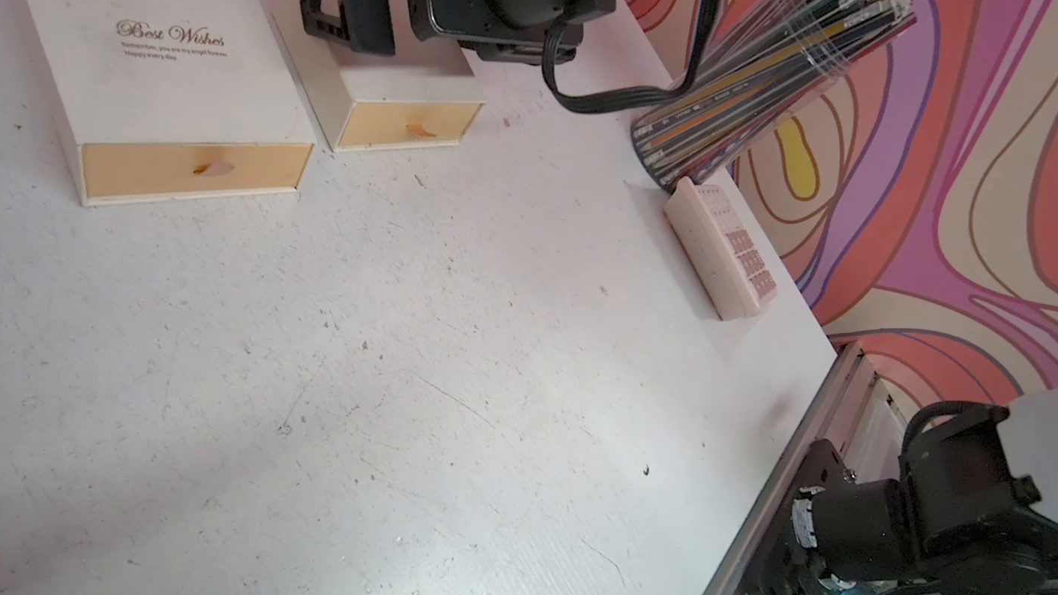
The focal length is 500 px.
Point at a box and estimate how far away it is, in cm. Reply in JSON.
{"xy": [181, 118], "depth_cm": 19.7}
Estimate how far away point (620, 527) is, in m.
0.294
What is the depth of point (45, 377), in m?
0.175
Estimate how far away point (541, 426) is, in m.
0.287
